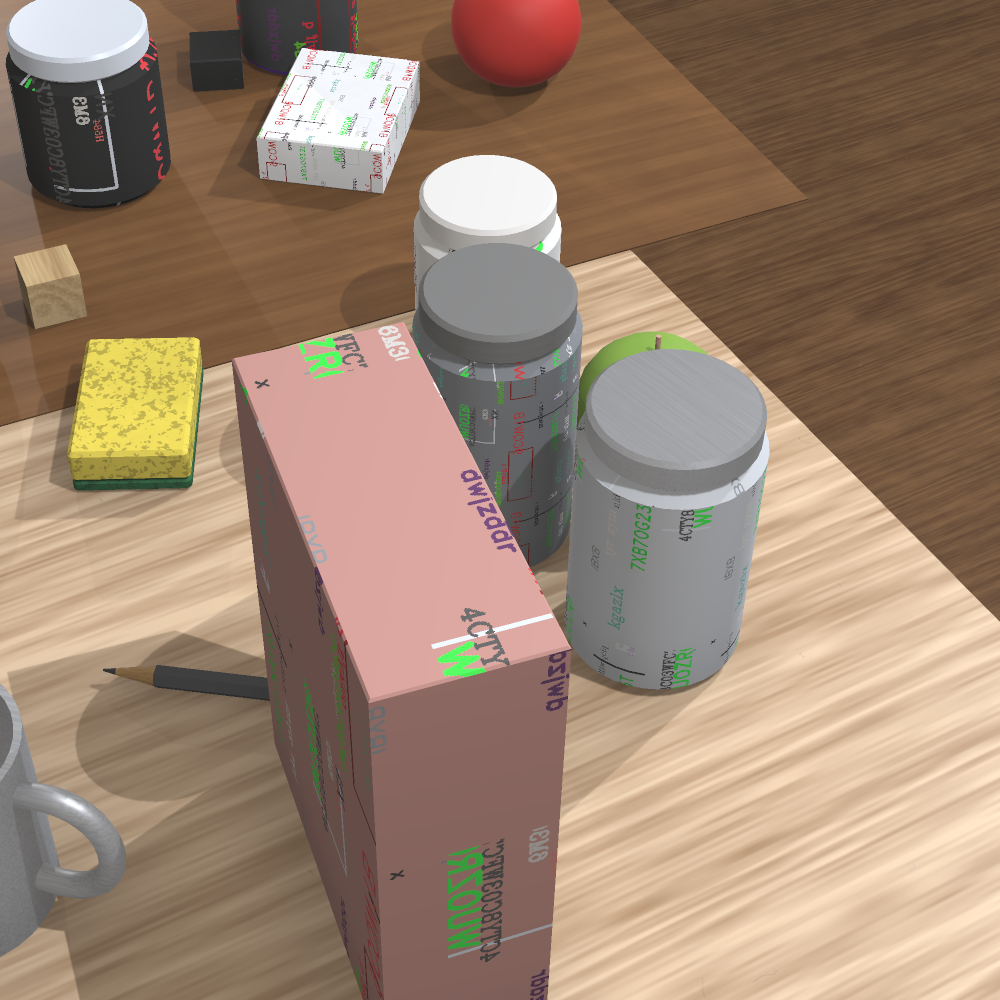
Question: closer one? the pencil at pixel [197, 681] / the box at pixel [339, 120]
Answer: pencil

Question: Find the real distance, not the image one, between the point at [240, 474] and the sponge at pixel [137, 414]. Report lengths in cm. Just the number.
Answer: 5.6

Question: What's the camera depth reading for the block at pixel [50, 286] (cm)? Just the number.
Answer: 92.6

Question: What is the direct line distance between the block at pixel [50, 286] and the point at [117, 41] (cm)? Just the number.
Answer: 14.1

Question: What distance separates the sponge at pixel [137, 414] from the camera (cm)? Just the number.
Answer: 85.8

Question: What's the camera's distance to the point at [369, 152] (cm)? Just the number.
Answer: 101.2

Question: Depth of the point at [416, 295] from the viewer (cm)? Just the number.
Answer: 89.8

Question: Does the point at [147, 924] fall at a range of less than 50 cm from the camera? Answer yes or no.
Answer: No

